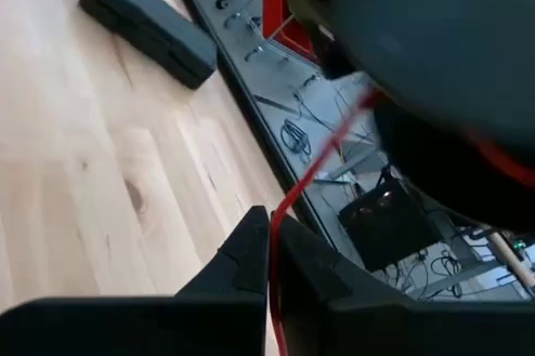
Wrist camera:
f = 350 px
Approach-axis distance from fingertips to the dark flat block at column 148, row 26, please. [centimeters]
Around 30.7 cm forward.

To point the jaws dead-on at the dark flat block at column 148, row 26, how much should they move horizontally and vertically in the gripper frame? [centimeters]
Move 10.5 cm left and 6.1 cm up.

